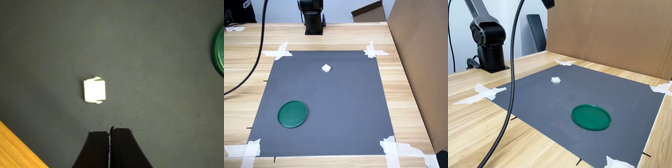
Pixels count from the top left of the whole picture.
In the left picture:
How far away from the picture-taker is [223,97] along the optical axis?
15.74 inches

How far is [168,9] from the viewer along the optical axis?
38.2cm

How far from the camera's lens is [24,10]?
0.349 m

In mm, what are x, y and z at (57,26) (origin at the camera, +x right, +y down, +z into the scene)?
(-54, -58, 357)

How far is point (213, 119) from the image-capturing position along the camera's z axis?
0.399 m

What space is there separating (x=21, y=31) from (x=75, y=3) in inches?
2.45

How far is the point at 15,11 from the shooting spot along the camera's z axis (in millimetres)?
347

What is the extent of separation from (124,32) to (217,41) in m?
0.102

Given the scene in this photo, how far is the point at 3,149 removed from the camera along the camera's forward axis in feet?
1.129

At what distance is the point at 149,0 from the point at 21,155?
0.208 meters

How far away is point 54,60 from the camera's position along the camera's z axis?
35.7 cm

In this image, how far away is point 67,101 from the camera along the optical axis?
36.1 centimetres

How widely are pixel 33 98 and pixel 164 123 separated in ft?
0.472

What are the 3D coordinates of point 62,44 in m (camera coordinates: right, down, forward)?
(-0.050, -0.040, 0.359)
